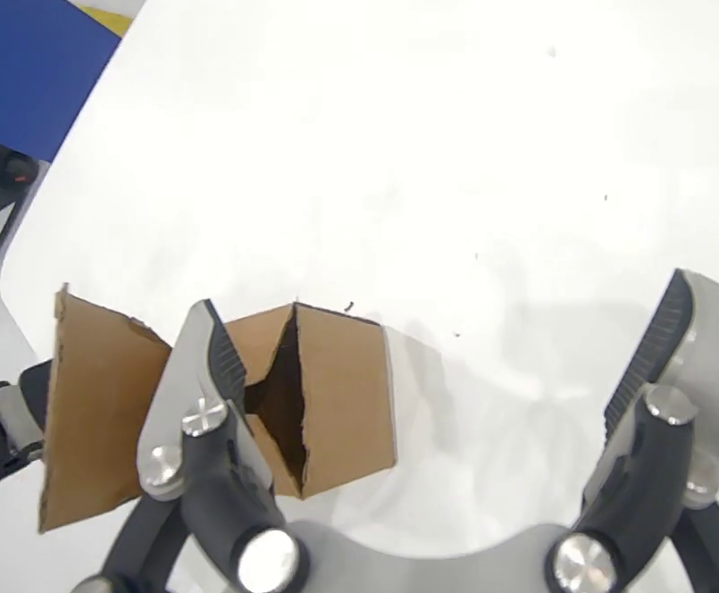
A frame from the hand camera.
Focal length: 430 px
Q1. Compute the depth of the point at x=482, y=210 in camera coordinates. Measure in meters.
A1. 0.248

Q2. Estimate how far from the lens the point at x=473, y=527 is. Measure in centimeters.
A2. 21.4

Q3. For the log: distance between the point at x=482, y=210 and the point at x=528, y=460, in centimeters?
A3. 13.9

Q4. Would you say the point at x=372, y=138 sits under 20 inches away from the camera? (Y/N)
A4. Y

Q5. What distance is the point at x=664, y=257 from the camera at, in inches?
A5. 7.6

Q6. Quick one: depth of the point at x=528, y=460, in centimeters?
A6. 20.7

